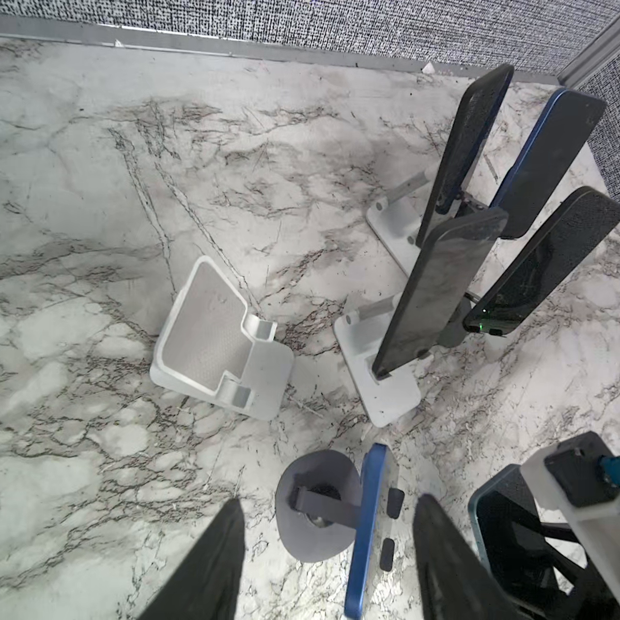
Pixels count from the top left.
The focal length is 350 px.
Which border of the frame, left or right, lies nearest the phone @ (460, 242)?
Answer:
Right
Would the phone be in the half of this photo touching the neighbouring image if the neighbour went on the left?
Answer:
No
